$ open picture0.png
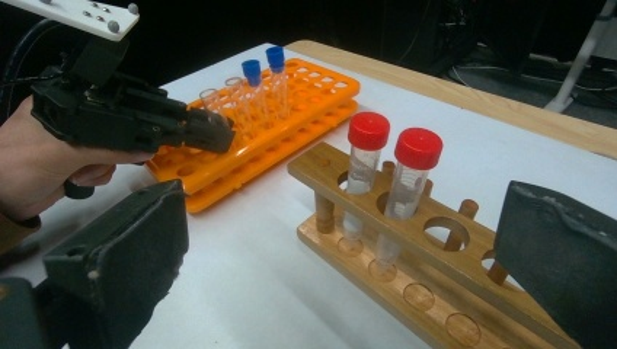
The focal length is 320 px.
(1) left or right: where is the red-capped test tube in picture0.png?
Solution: Right
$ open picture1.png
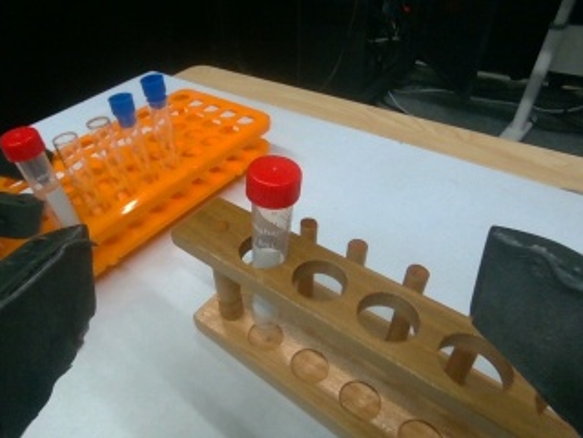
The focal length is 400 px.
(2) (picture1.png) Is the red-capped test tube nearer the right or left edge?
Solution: Left
